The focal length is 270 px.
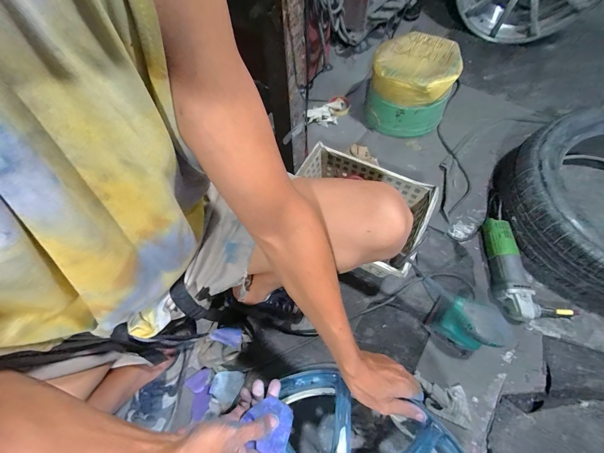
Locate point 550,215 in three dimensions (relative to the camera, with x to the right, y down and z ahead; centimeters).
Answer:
(55.1, -2.4, 58.8)

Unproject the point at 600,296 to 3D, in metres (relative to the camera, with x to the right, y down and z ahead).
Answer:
(0.657, 0.153, 0.584)

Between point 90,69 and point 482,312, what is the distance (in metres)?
0.65

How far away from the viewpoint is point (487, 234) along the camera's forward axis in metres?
0.69

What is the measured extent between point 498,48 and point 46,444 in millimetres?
1739

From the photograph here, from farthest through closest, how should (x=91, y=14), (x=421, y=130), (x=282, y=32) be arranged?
(x=421, y=130) → (x=282, y=32) → (x=91, y=14)

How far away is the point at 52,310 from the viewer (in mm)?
249

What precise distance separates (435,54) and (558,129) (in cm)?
38.2

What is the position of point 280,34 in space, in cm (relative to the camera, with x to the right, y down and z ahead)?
(-3.3, -28.7, 39.7)

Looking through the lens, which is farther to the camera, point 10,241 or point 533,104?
point 533,104

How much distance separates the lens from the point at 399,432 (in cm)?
53.9

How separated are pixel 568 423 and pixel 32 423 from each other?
0.86 meters

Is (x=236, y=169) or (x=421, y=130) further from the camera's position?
(x=421, y=130)

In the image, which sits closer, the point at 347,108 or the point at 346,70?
the point at 347,108

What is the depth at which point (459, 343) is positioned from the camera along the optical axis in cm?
58.0

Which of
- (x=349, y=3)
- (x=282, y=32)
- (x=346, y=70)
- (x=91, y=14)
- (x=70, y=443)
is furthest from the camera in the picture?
(x=346, y=70)

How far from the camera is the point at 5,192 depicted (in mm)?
152

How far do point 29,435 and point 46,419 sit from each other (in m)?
0.01

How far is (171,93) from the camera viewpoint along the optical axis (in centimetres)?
18.3

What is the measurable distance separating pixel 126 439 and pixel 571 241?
83.6 centimetres

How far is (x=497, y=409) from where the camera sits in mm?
552

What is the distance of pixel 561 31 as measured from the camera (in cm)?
100.7

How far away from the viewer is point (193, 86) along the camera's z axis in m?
0.18
